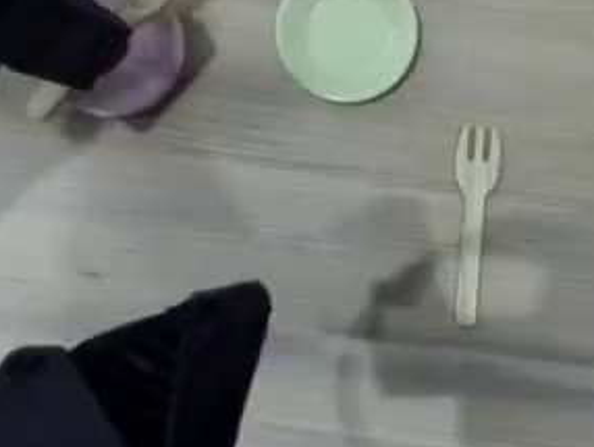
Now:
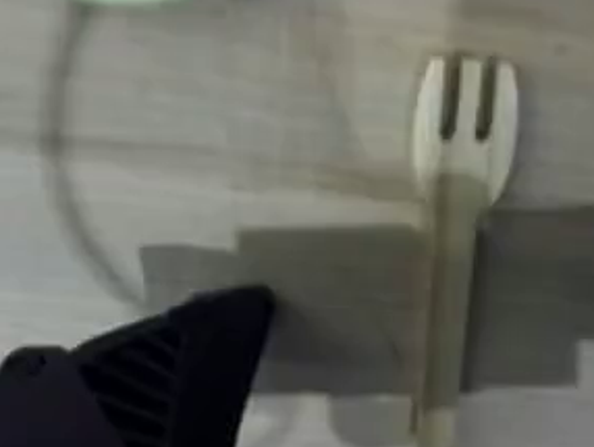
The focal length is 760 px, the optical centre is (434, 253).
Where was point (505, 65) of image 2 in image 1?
[494, 129]
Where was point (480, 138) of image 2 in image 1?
[485, 159]
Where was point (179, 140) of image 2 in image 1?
[354, 164]
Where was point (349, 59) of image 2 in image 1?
[429, 129]
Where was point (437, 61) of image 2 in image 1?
[465, 128]
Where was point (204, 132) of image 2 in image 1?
[365, 160]
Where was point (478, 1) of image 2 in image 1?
[482, 106]
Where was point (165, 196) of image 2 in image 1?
[344, 189]
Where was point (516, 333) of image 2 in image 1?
[505, 261]
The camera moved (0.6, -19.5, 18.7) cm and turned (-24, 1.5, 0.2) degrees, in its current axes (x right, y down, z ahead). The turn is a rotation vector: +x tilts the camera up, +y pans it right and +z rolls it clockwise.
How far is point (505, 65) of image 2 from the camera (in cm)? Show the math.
Match in image 1: (494, 129)
Lens distortion: small
Corrected for the turn = (494, 129) rotated by (24, -1.5, -0.2) degrees = (482, -245)
Disparity in y = -245 - 65 = -310 px
Pixels from centre = -245 - 253 = -498 px
Depth = (focal length * move down - pixels from centre * move ahead) / disparity = (760 * (-19.5) - (-498) * 18.7) / (-310) = (-14820 - (-9312.6)) / (-310) = -5507.4 / (-310) = 17.8 cm
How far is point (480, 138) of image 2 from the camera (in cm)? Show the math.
Match in image 1: (485, 159)
Lens distortion: small
Corrected for the turn = (485, 159) rotated by (24, -1.5, -0.2) degrees = (470, -204)
Disparity in y = -204 - 138 = -342 px
Pixels from centre = -204 - 253 = -457 px
Depth = (focal length * move down - pixels from centre * move ahead) / disparity = (760 * (-19.5) - (-457) * 18.7) / (-342) = (-14820 - (-8545.9)) / (-342) = -6274.1 / (-342) = 18.3 cm
